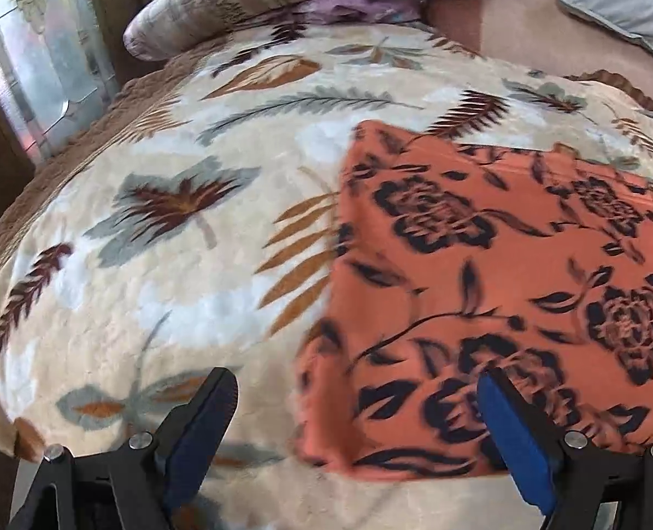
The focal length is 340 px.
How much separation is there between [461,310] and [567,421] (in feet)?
0.264

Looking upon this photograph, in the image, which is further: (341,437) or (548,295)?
(548,295)

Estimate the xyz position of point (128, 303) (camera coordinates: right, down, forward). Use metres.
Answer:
(-0.140, 0.025, 0.206)

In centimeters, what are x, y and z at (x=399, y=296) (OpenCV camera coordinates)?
(3.7, 1.6, 16.5)

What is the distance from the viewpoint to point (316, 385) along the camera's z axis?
0.452 feet

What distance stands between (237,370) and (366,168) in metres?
0.160

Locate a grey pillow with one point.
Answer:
(639, 13)

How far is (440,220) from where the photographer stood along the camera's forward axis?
0.201 metres

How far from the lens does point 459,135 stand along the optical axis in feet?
1.025

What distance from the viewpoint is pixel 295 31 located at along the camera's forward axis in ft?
1.684

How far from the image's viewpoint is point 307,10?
474 millimetres

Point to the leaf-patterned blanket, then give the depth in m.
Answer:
[181,297], 0.204 m

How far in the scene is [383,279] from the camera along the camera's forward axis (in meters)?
0.170

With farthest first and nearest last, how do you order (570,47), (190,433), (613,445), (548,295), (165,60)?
(165,60) → (570,47) → (548,295) → (613,445) → (190,433)

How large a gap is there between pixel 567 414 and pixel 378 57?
0.508 m

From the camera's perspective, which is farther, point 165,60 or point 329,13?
point 165,60

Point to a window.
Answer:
[28, 46]

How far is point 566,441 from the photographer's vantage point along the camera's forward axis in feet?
0.194

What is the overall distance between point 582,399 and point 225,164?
0.321 metres

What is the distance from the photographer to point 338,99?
0.359m
